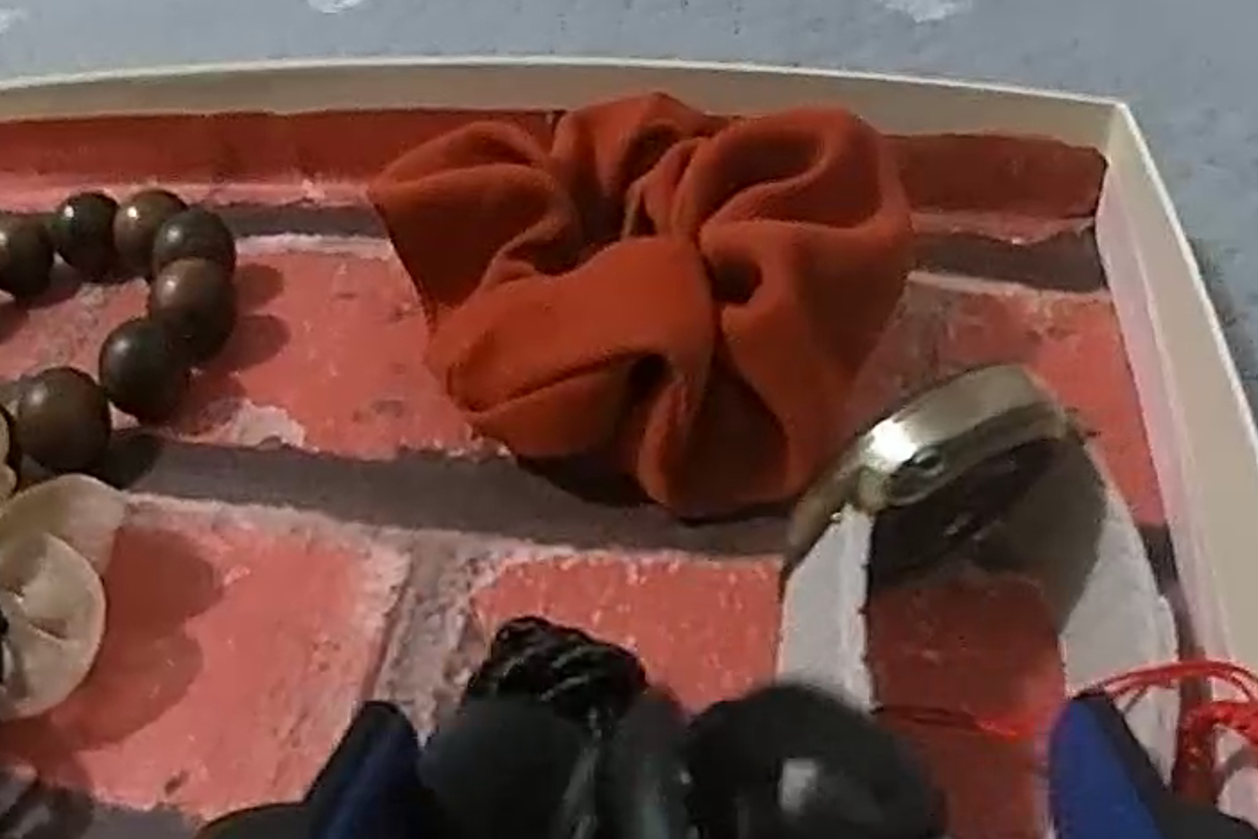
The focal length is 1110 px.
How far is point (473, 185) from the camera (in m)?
0.196
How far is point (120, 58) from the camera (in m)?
0.341
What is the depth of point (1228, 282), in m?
0.239
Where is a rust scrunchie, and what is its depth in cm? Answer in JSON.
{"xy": [660, 285], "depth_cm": 16.8}
